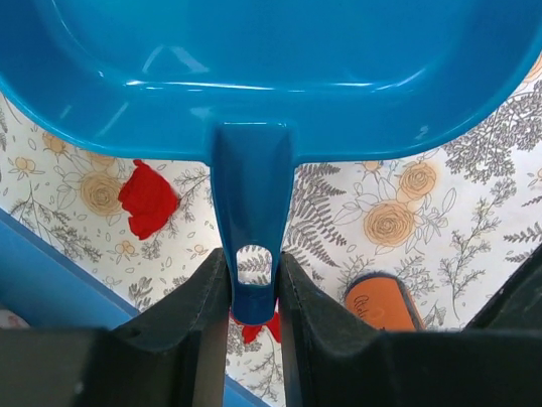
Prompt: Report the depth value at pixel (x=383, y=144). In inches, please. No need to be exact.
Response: Around 4in.

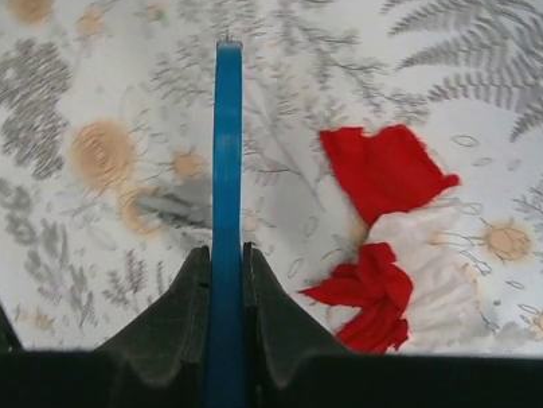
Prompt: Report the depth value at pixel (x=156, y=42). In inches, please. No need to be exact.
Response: Around 12in.

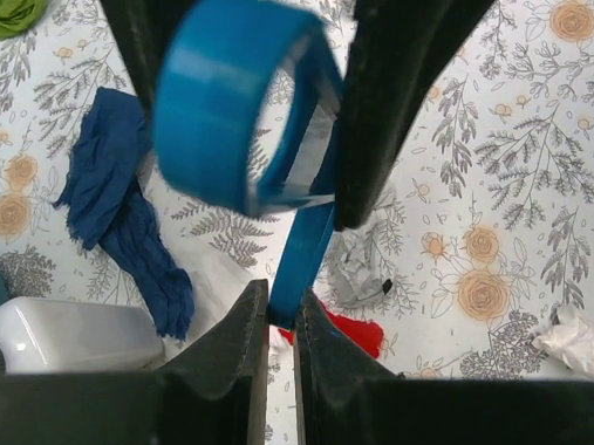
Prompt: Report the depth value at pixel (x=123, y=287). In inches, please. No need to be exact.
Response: Around 15in.

